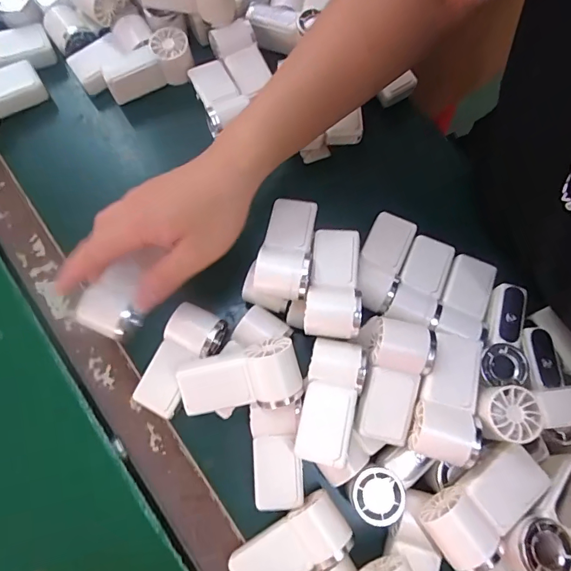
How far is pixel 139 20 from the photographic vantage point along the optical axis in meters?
0.429

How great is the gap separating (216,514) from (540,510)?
0.247 meters

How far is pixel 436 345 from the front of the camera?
328 millimetres

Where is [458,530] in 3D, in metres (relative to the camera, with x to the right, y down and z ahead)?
(0.117, 0.166, 0.286)

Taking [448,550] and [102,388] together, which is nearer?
[448,550]

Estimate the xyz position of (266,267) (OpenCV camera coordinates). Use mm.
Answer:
(-15, -14, 335)

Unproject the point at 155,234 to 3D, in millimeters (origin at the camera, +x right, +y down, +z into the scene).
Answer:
(-97, -38, 316)

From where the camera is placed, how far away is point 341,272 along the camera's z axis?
34.6 cm

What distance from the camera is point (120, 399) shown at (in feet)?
1.243

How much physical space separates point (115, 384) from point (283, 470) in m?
0.167

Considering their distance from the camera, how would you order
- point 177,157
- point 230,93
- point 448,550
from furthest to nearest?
point 177,157 > point 230,93 > point 448,550

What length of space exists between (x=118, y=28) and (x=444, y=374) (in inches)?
17.77

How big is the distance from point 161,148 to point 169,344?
22.8cm

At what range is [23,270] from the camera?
1.316ft

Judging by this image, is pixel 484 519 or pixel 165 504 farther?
pixel 165 504

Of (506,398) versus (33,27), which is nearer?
(506,398)

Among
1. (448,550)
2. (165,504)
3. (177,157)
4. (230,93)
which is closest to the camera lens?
(448,550)

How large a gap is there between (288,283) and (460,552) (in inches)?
8.73

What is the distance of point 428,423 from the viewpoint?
1.013 ft

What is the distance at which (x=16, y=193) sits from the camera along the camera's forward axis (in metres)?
0.417

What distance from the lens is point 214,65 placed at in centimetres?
43.8

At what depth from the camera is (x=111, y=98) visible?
44.5cm

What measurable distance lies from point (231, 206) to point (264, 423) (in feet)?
0.574
